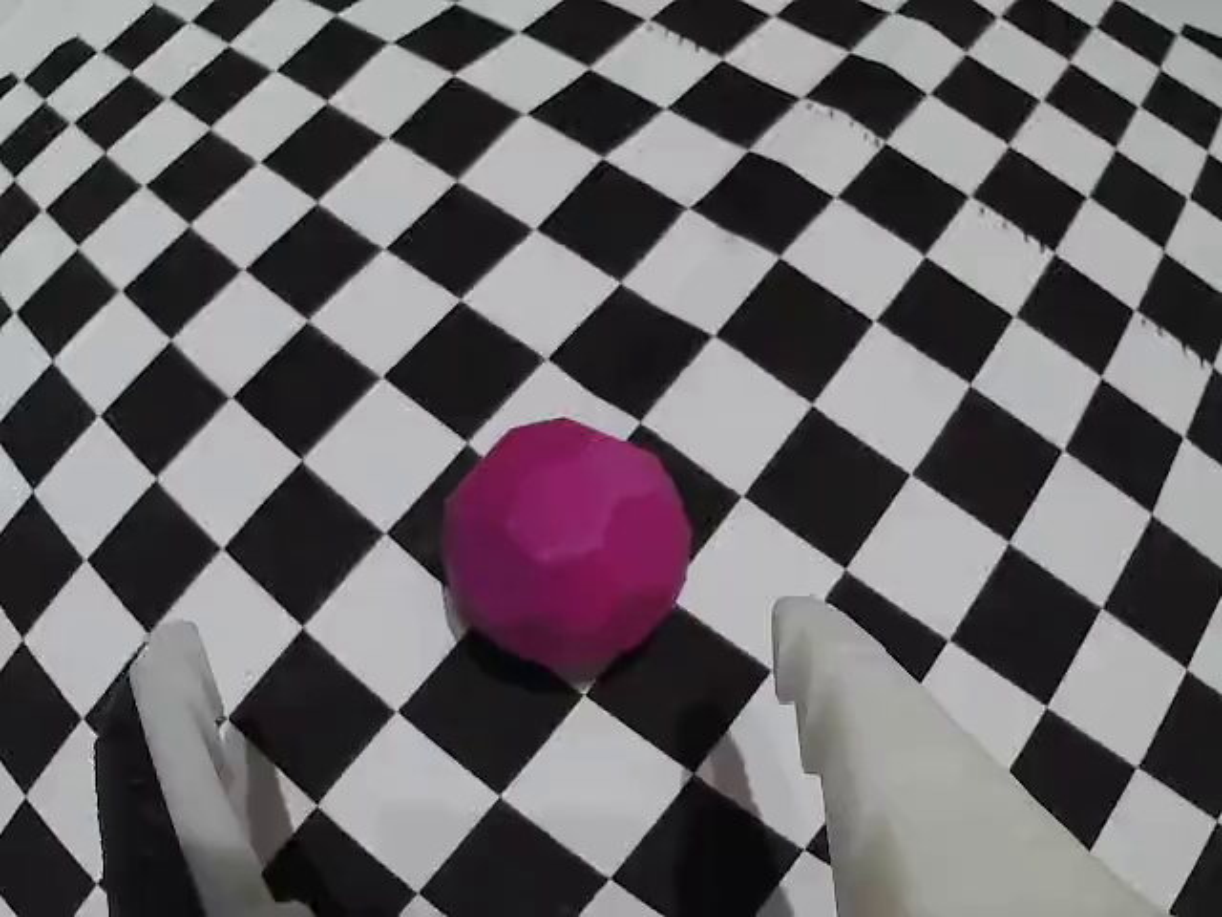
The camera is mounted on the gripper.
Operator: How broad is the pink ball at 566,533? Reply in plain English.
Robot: Measured across, the pink ball at 566,533 comes to 3.3 centimetres.
